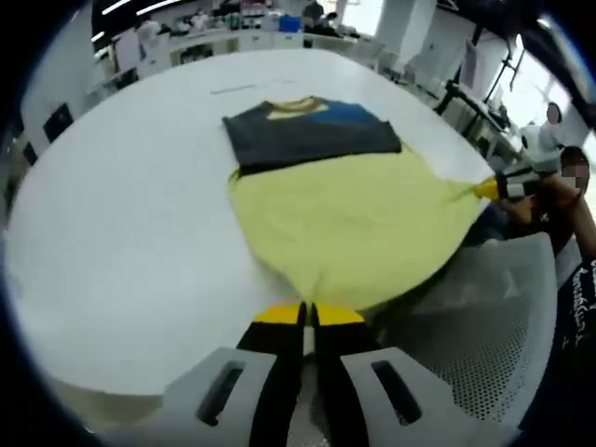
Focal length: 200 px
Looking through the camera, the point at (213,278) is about 18 centimetres away.
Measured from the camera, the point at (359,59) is 183 centimetres away.
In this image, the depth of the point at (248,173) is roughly 26 centimetres.
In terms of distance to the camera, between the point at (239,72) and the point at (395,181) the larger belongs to the point at (239,72).
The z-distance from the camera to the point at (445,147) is 41 centimetres.
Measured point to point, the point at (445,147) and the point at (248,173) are 50 centimetres apart.
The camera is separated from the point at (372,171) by 30 centimetres.
